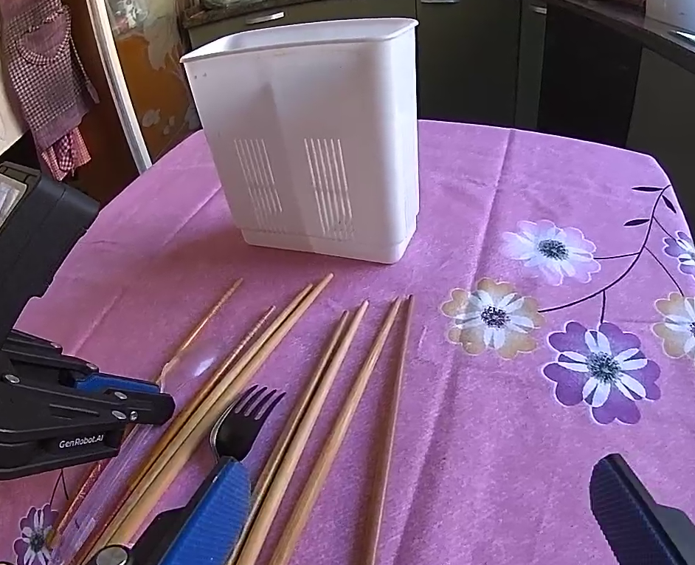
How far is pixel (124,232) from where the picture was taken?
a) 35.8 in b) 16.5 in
b

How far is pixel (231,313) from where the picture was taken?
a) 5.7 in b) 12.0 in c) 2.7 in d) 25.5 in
b

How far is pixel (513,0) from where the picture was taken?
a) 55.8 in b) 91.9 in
a

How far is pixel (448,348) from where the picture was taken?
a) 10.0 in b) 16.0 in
a

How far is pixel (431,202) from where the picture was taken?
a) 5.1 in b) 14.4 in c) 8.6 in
b

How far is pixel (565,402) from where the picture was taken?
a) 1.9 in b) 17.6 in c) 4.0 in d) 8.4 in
d

